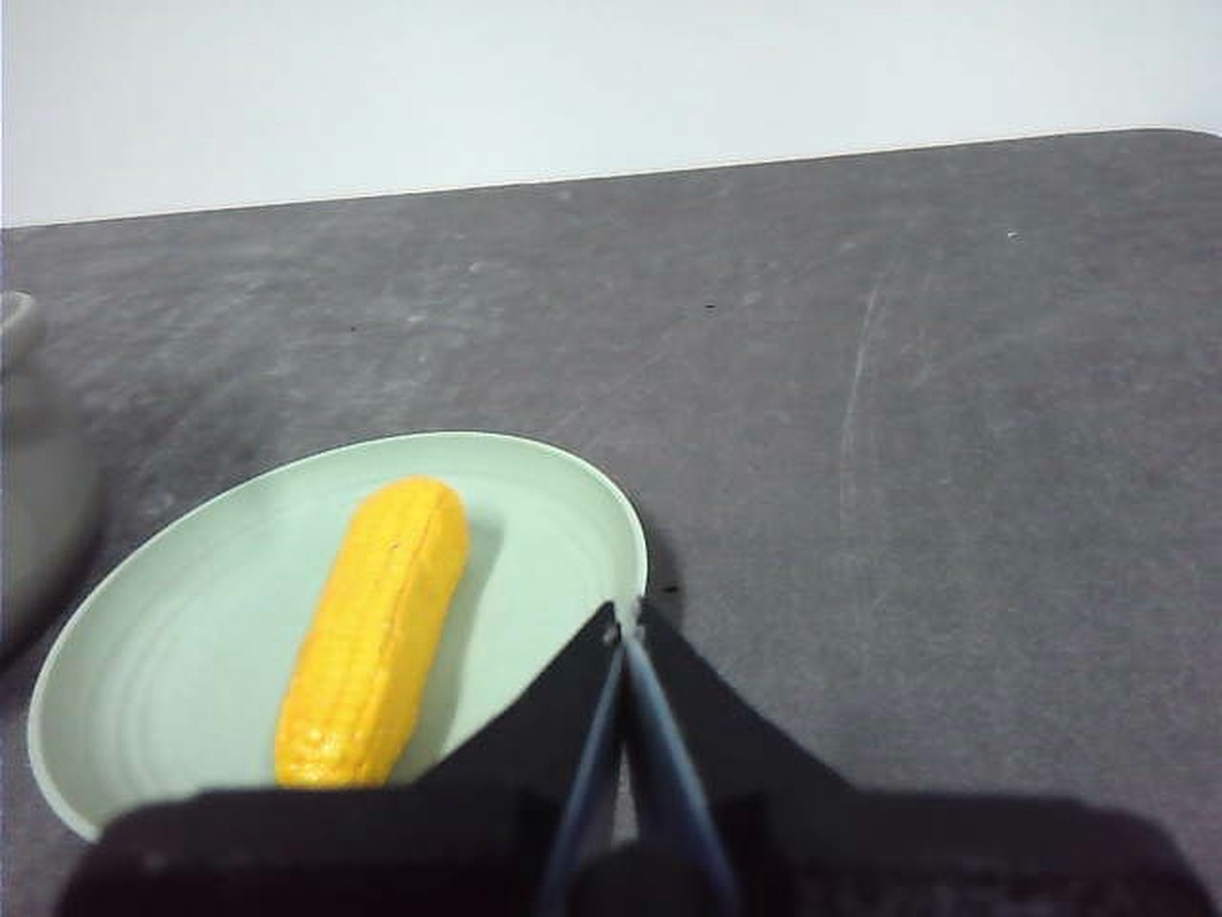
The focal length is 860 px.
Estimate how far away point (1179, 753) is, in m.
0.24
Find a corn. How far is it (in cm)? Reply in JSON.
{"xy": [350, 711], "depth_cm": 23.7}
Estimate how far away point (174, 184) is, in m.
0.83
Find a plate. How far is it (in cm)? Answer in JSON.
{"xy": [163, 679], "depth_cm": 30.1}
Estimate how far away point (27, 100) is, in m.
0.79
